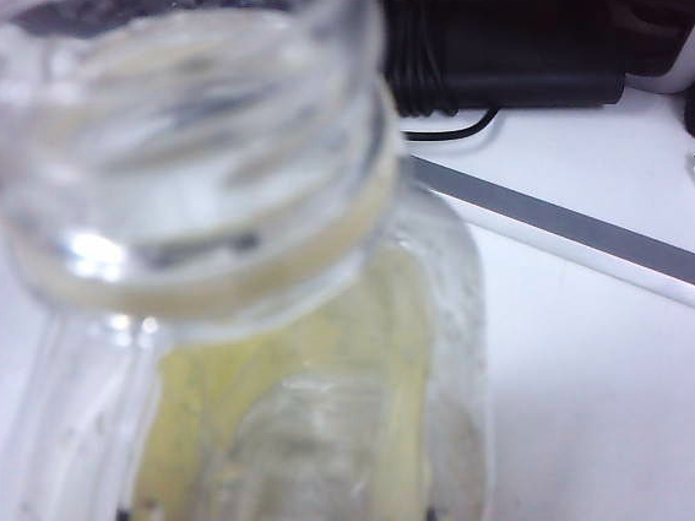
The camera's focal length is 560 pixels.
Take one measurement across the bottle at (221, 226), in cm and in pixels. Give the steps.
Real size ≈ 20.6 cm
Edge pixels: (3, 226), (463, 226)
Size in the image = 463 - 3 = 460 px
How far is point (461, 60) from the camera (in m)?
0.28
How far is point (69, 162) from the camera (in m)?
0.27
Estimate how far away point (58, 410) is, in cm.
19.3
